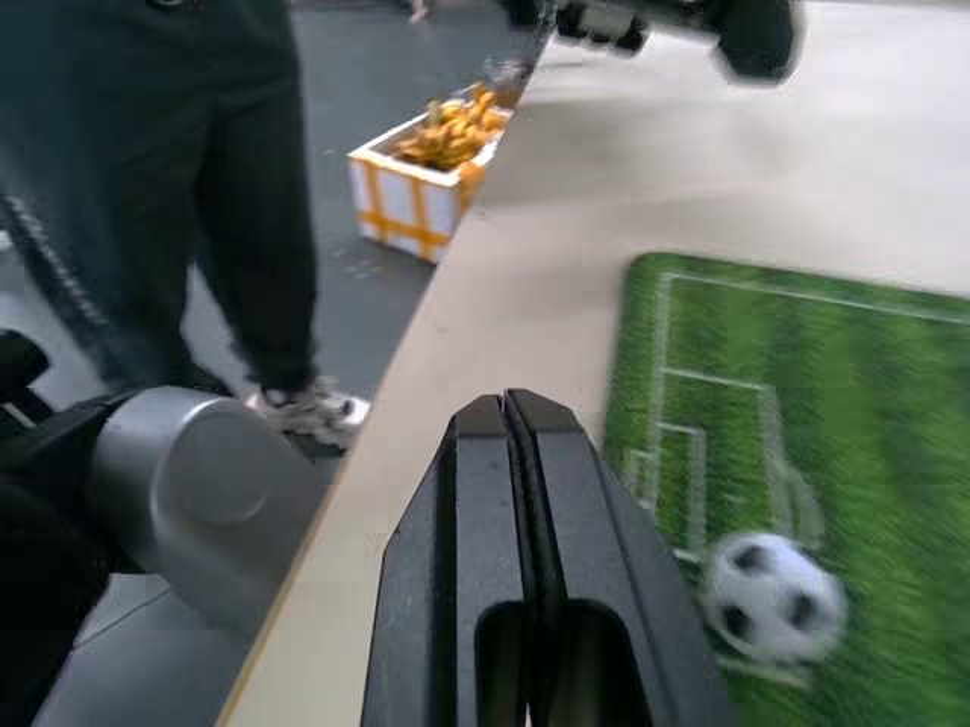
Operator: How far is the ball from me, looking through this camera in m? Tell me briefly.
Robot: 0.115 meters or so.
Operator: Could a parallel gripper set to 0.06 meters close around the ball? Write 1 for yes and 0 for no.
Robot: 1
